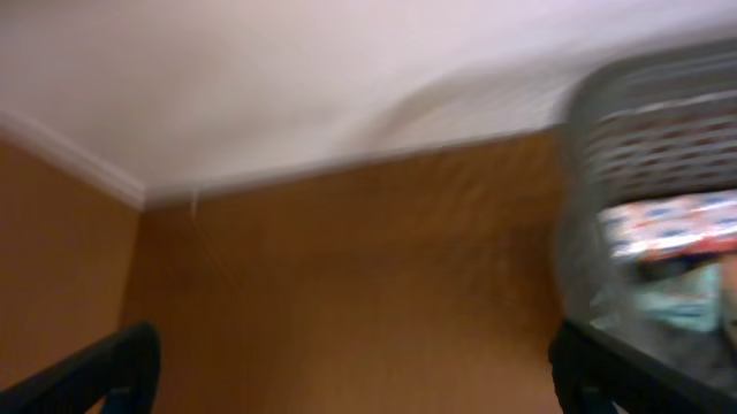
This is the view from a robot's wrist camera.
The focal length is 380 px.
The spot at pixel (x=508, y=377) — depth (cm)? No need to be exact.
Relative to the camera, the spot at pixel (x=508, y=377) sits at a depth of 46 cm.

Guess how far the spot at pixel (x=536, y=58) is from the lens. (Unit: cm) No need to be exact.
Along the camera's viewing axis, the spot at pixel (x=536, y=58) is 44 cm out.

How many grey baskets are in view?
There is one grey basket.

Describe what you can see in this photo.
The blurry photo shows a brown surface with a pale area behind it. On the right is a grey basket with slotted sides, holding a few colourful items that are hard to make out. Two dark gripper fingers poke in at the bottom corners.

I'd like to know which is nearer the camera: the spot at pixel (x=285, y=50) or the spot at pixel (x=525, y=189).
Between the spot at pixel (x=285, y=50) and the spot at pixel (x=525, y=189), the one that comes first in depth is the spot at pixel (x=285, y=50).

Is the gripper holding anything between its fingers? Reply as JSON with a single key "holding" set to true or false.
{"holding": false}

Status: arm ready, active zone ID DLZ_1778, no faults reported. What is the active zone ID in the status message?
DLZ_1778

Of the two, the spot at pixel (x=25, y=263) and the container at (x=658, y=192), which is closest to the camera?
The nearer to the camera, of the spot at pixel (x=25, y=263) and the container at (x=658, y=192), is the container at (x=658, y=192).

